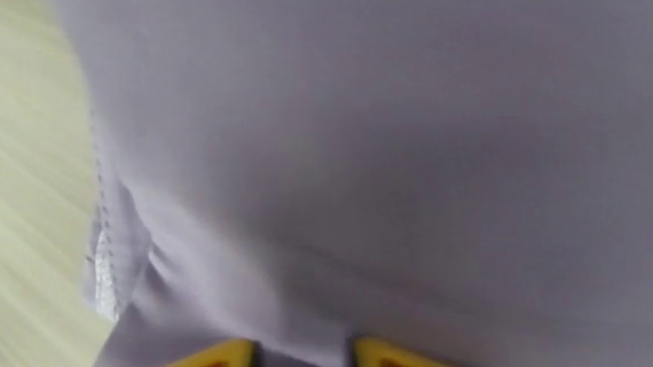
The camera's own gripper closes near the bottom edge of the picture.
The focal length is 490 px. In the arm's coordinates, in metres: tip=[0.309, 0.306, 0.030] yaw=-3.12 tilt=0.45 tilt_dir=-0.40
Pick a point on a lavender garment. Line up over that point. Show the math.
Lavender garment: pixel (429, 53)
Going straight down, the gripper lands at: (326, 357)
Error right in the picture ≈ 0.015 m
Error up in the picture ≈ 0.062 m
Picture right, in the arm's axes = (cos(yaw), sin(yaw)) = (cos(-3.12), sin(-3.12)) = (-1.000, -0.022)
Picture up, in the arm's axes = (-sin(yaw), cos(yaw)) = (0.022, -1.000)
Move = error right * picture right + error up * picture up = 0.015 * (-1.000, -0.022) + 0.062 * (0.022, -1.000) = (-0.014, -0.062) m
Target = tip + move = (0.309, 0.306) + (-0.014, -0.062) = (0.295, 0.244) m
Distance to move = sqrt((-0.014)^2 + (-0.062)^2) = 0.064 m
Lined up already (within 0.02 m)? 0.064 >= 0.02, so no
